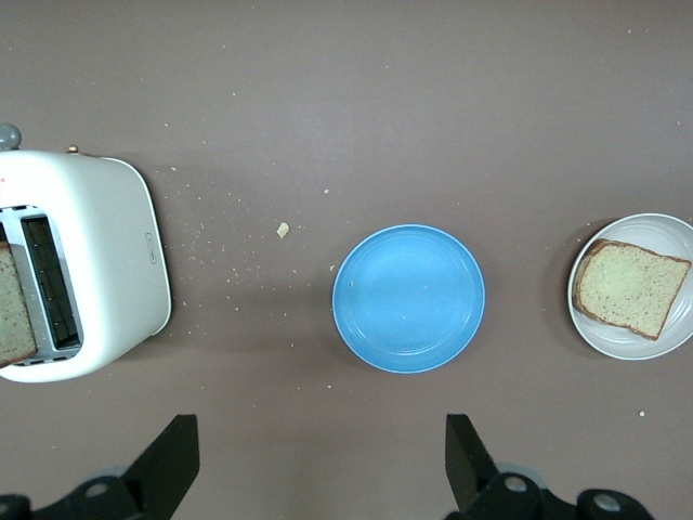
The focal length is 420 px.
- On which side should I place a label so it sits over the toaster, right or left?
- Left
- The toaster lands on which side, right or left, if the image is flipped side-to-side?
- Right
